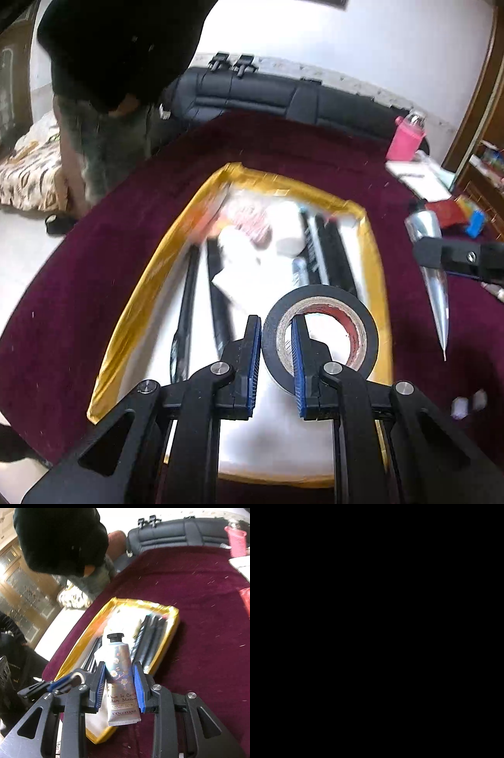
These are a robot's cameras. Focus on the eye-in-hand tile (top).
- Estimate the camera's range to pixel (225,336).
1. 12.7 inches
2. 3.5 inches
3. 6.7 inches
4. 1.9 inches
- 3.
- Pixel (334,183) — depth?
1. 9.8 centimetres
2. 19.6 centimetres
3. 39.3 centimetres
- 3.
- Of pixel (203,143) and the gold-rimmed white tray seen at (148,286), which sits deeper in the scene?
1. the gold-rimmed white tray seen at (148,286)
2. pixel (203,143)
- 2.
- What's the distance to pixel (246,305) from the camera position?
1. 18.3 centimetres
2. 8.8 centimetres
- 1.
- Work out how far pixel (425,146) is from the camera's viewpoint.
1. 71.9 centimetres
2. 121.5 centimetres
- 2.
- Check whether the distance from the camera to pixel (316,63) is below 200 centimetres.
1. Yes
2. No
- 1.
